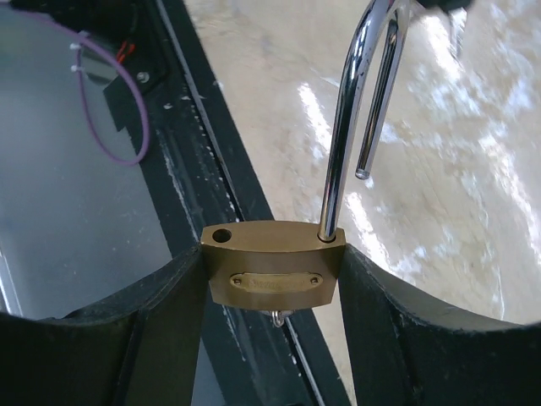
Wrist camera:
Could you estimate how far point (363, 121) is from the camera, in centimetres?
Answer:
31.0
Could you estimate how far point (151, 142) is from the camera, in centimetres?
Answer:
42.3
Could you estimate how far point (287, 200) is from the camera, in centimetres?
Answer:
35.1
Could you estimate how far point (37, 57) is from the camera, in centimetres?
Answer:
52.3
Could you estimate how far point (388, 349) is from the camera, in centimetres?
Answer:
7.7
